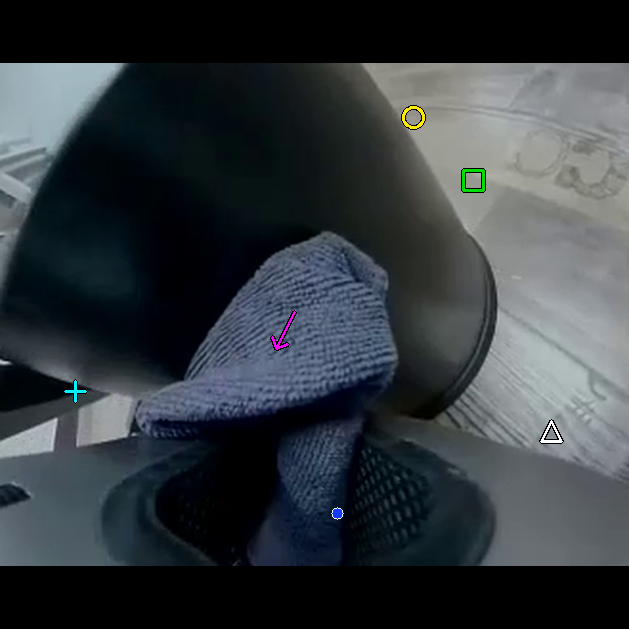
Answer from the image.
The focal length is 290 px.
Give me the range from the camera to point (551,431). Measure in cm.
16.2
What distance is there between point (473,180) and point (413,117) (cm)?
15.9
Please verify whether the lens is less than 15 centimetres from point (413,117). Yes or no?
No.
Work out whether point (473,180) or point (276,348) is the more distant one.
point (473,180)
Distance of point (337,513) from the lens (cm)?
7.1
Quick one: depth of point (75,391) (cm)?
13.5
